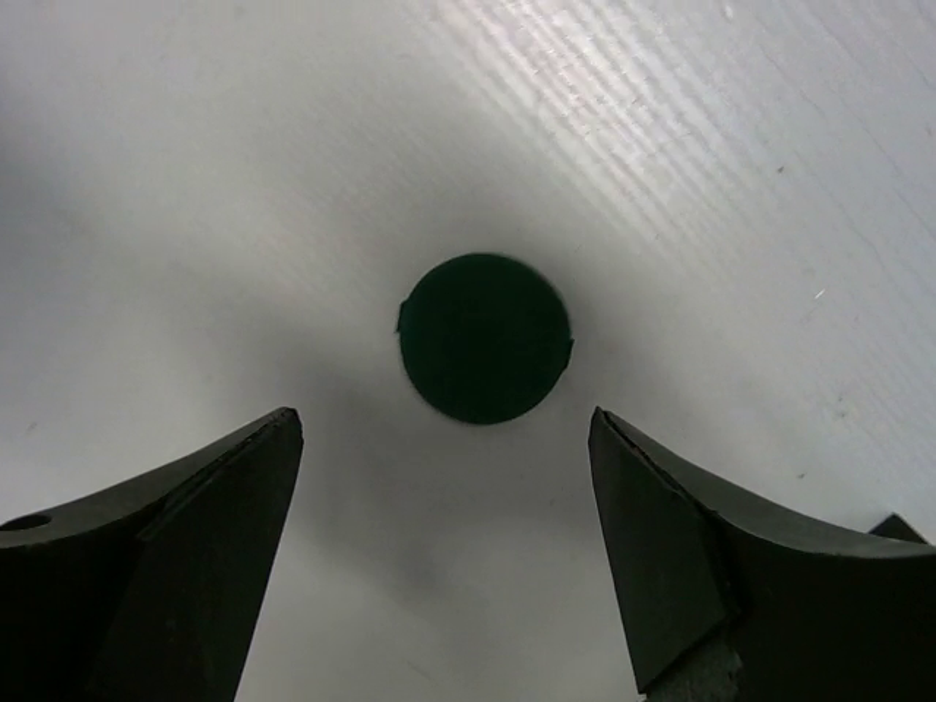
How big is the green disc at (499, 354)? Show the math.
Actual span ≈ 5.3 cm
Edge pixels: (423, 278), (543, 398)
Span in pixels = √((543 - 423)² + (398 - 278)²) = 170 px
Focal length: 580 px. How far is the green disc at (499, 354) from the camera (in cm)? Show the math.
Depth = focal length · actual span / span in pixels = 580 · 5.3 / 170 = 18.1 cm
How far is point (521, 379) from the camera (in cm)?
17.9
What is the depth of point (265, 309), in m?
0.182
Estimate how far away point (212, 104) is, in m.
0.163
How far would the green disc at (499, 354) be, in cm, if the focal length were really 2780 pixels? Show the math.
Depth = focal length · actual span / span in pixels = 2780 · 5.3 / 170 = 86.7 cm
